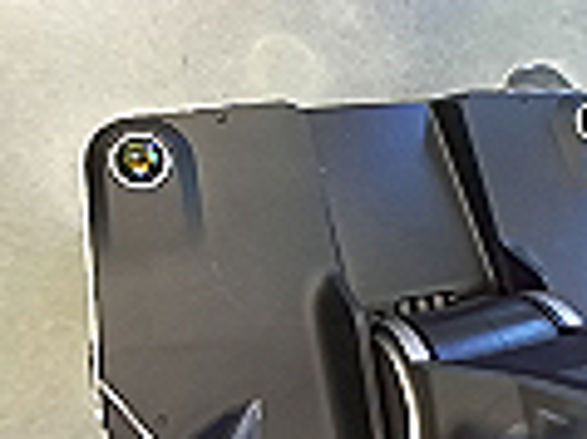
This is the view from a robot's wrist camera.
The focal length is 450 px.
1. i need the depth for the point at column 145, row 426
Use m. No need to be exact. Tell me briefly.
The range from the camera to the point at column 145, row 426 is 0.39 metres.
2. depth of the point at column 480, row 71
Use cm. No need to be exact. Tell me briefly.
The camera sees the point at column 480, row 71 at a depth of 89 centimetres.
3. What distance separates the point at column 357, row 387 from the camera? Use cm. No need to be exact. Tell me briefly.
From the viewpoint of this photo, the point at column 357, row 387 is 39 centimetres away.
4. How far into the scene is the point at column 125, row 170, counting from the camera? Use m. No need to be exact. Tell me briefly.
The camera is separated from the point at column 125, row 170 by 0.43 metres.
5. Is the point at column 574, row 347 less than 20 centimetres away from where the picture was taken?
No.
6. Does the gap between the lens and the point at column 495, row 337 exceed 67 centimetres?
No.
